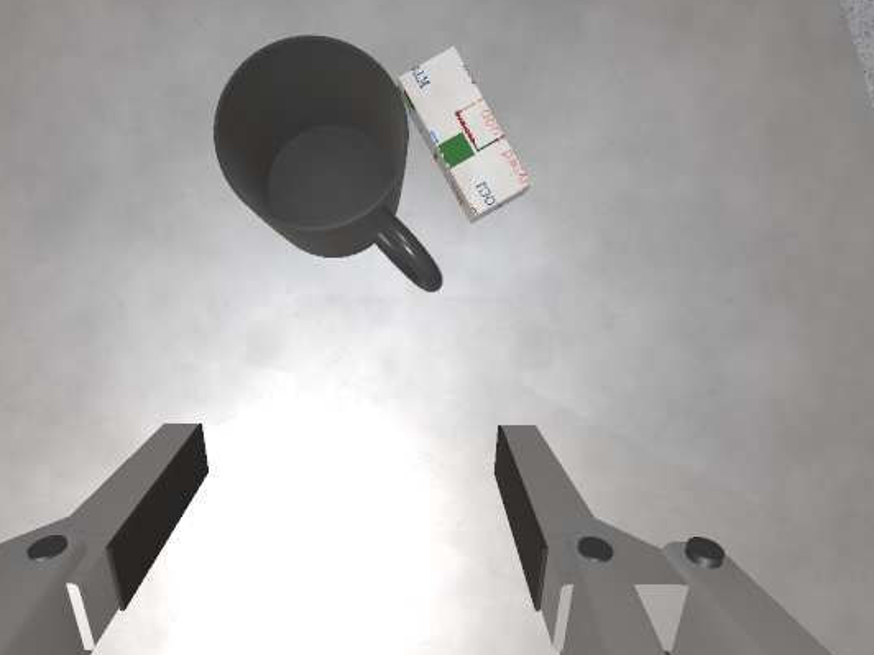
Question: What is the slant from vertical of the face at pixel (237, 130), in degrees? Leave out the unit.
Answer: 1

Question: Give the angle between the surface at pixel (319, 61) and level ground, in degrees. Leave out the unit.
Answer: 89

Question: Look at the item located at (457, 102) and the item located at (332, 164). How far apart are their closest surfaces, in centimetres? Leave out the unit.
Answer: 2.0

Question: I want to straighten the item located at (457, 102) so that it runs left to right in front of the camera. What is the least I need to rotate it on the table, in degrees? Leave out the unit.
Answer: 60

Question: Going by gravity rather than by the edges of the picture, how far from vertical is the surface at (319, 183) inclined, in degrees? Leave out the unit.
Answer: 90

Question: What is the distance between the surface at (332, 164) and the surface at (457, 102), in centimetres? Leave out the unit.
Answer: 7.4

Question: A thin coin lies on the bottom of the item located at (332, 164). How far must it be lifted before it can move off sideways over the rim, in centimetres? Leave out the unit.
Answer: 7.4

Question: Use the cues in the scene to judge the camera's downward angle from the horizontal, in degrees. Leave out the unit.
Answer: 84

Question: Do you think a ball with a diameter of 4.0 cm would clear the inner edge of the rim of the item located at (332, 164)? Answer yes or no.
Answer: yes

